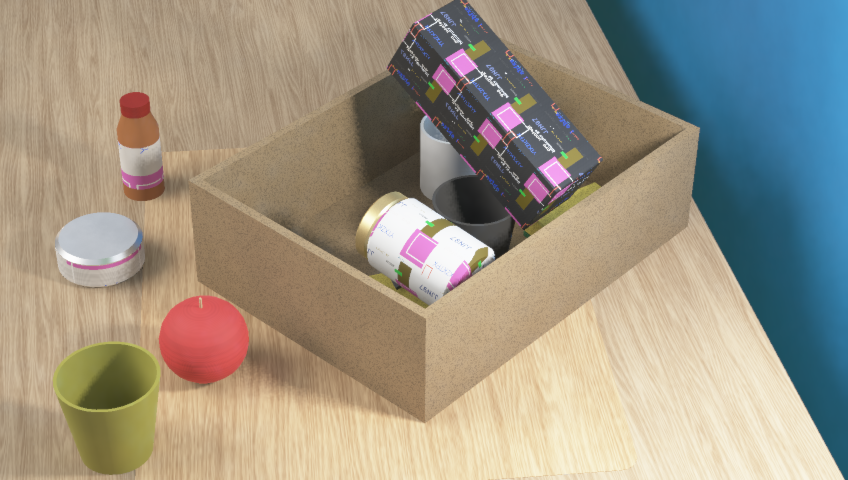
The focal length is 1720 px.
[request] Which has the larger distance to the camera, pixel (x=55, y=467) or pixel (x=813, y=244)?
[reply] pixel (x=813, y=244)
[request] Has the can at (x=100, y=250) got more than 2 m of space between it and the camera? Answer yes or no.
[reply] no
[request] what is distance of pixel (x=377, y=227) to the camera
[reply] 1.56 m
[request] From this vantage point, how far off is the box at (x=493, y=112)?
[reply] 1.58 m
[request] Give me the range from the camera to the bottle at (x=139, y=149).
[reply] 1.75 m
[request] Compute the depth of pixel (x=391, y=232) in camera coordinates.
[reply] 1.56 m
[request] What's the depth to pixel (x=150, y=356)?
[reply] 1.46 m
